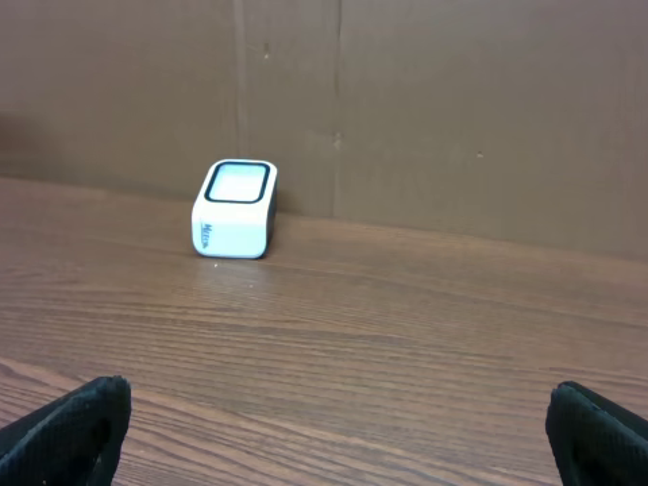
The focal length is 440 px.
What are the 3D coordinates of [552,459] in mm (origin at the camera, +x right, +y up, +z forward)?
(156, -147, 290)

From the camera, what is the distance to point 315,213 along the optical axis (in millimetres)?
672

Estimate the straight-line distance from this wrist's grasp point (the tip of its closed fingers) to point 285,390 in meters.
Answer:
0.266

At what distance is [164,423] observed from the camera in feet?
1.033

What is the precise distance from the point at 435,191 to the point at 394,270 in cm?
15.0

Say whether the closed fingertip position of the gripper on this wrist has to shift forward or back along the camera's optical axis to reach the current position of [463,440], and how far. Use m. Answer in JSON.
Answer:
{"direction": "forward", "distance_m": 0.208}

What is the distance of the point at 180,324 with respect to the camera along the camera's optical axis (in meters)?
0.420

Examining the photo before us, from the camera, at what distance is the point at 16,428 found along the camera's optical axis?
0.070 metres

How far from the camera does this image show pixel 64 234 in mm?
595

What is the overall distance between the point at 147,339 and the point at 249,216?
182 mm

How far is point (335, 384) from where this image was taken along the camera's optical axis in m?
0.352

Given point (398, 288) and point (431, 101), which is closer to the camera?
point (398, 288)

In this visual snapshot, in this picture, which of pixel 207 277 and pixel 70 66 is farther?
pixel 70 66

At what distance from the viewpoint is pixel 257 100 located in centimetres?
62.4

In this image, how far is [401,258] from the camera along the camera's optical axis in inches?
21.63

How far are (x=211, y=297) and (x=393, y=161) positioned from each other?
308mm

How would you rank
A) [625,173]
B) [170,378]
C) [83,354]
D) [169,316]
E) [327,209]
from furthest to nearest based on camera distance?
1. [327,209]
2. [625,173]
3. [169,316]
4. [83,354]
5. [170,378]

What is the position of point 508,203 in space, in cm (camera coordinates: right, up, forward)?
(25.0, 5.4, 58.2)

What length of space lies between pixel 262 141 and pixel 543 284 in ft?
1.394

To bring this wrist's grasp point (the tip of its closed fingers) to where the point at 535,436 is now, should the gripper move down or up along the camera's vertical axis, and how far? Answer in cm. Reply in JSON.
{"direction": "down", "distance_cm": 10.5}

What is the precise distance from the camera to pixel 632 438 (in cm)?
6.7

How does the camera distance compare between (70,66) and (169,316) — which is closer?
(169,316)

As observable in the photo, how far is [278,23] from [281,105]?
0.343ft

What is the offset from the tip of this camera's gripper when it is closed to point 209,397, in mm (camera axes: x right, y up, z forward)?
(-90, -84, 243)

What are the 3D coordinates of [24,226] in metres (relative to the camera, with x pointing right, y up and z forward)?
(-0.411, 0.023, 0.614)

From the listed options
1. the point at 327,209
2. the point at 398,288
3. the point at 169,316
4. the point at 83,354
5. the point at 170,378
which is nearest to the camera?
the point at 170,378

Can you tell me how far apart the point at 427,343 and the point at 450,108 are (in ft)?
1.028
